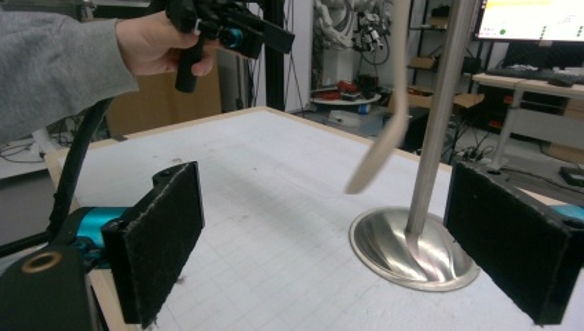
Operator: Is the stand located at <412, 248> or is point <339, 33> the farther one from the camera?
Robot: point <339, 33>
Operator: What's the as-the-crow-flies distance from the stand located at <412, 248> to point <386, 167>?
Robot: 0.226m
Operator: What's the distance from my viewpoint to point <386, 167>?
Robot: 0.543m
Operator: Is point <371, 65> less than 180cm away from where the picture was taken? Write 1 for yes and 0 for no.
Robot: 0
